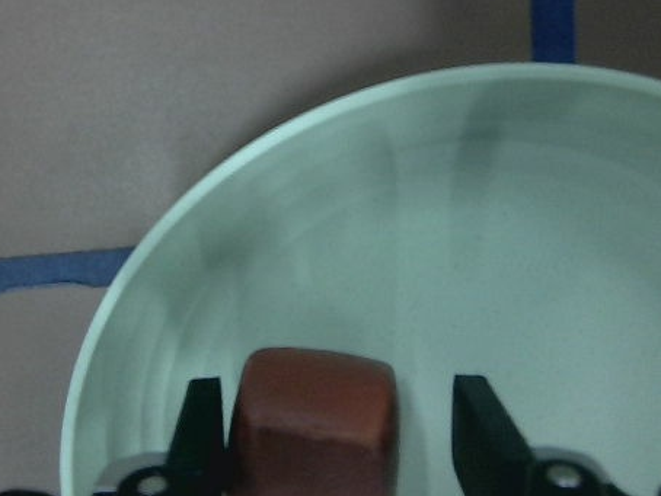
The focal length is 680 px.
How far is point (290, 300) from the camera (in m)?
0.167
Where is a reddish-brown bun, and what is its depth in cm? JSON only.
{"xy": [316, 428], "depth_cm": 13.1}
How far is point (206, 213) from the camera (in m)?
0.145
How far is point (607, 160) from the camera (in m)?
0.149
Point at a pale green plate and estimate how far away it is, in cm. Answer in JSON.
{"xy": [540, 204], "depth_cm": 15.8}
